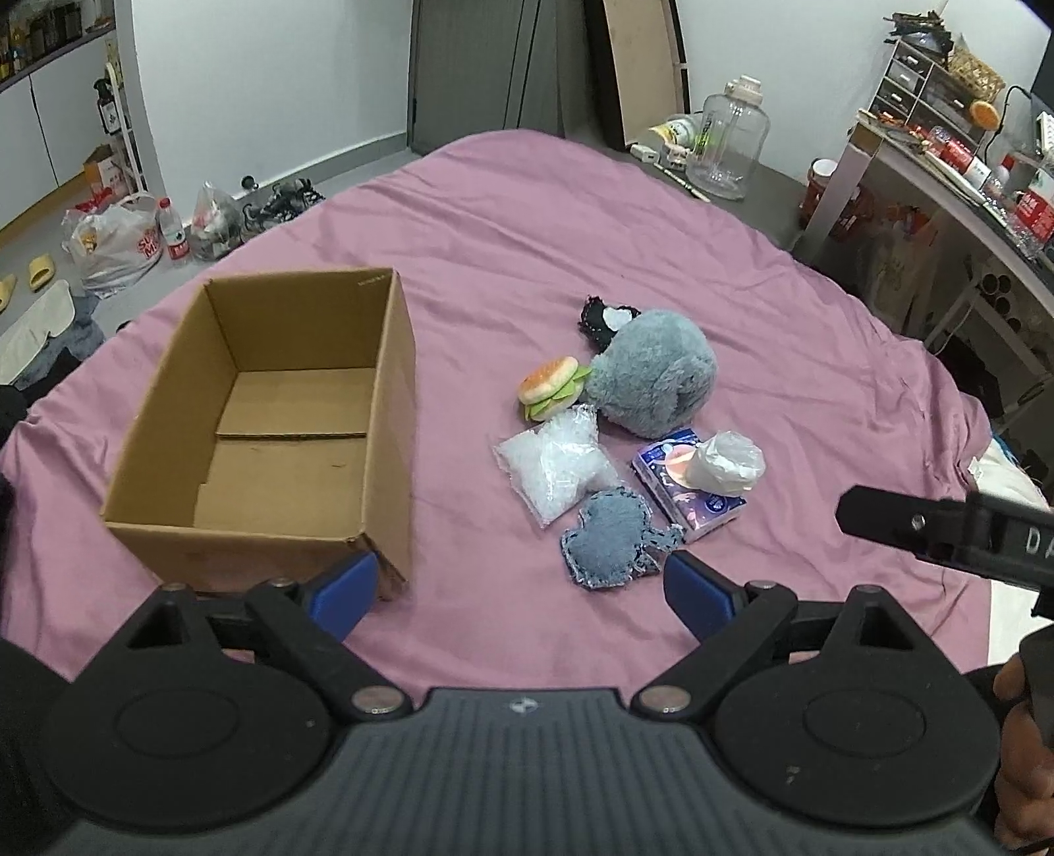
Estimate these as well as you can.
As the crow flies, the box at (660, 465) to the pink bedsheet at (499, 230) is 32 cm.
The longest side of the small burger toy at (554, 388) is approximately 5 cm.
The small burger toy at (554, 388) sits 33 cm from the camera.
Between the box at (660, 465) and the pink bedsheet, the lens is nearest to the box.
